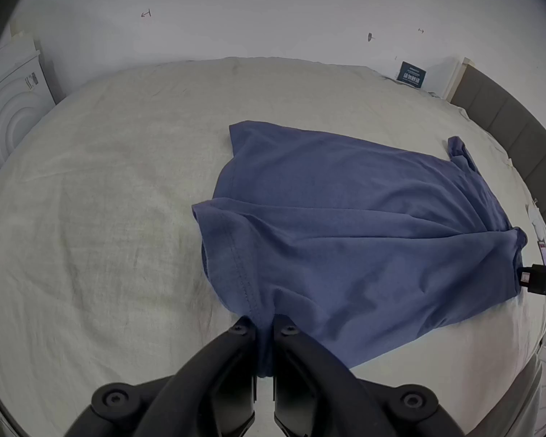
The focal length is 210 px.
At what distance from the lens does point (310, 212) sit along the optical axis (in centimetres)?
21.1

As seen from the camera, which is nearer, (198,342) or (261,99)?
(198,342)

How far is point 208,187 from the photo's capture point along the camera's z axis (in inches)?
9.30

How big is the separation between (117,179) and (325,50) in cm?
96.5

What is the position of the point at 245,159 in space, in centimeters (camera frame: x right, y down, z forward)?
(-3.5, -7.5, 25.3)

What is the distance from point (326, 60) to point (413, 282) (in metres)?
0.982

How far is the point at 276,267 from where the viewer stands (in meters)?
0.172

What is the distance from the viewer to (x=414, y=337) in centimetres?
15.5

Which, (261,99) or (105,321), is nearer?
(105,321)

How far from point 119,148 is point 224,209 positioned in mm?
241

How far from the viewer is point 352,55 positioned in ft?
2.372

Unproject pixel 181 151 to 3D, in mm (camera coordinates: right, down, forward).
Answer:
(-131, -98, 267)

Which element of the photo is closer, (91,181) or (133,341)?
(133,341)

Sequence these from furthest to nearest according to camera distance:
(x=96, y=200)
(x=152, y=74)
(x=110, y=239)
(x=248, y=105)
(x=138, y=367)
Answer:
(x=152, y=74)
(x=248, y=105)
(x=96, y=200)
(x=110, y=239)
(x=138, y=367)

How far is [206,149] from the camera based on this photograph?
27.3cm

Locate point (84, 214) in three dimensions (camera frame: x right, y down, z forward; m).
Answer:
(-0.251, -0.009, 0.197)

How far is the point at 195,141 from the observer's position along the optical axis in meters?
0.281

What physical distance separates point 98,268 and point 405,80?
136.2 cm

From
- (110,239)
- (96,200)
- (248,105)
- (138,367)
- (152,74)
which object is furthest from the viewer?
(152,74)

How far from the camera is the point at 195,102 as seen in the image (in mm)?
360

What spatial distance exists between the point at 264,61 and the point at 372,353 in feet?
2.780

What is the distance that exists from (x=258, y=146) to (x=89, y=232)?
249mm

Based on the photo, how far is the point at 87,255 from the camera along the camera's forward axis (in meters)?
0.171
